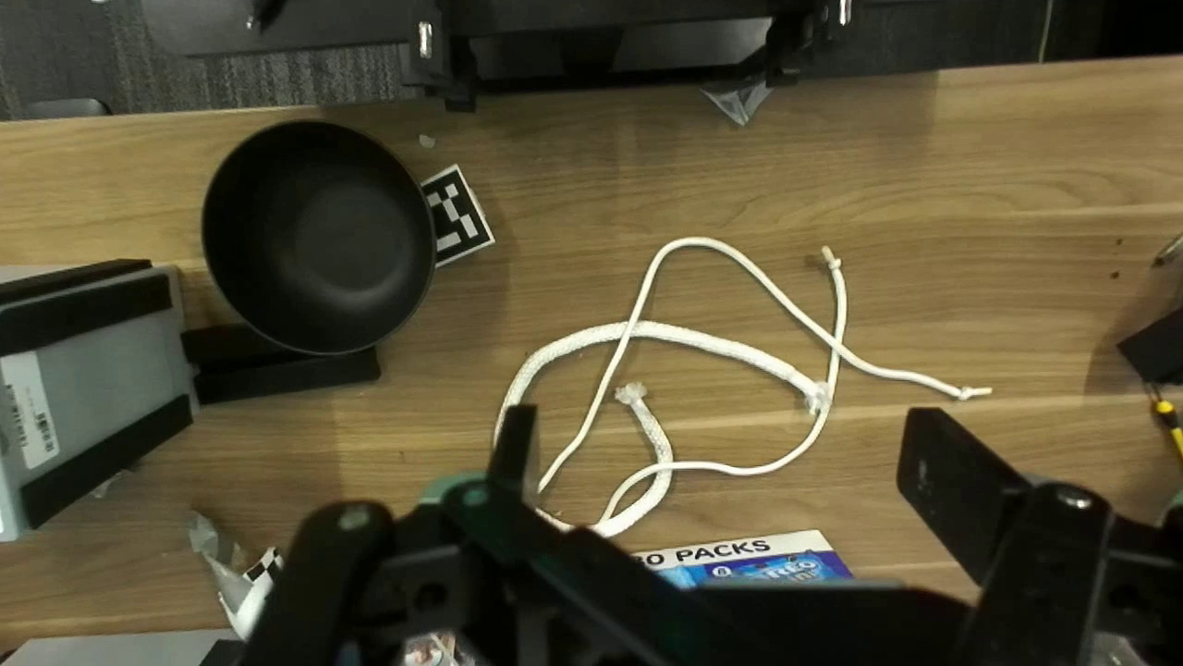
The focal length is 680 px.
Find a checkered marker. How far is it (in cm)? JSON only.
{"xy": [457, 215], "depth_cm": 54.2}
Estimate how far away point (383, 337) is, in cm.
50.9
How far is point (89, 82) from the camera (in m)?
1.230
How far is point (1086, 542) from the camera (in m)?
0.099
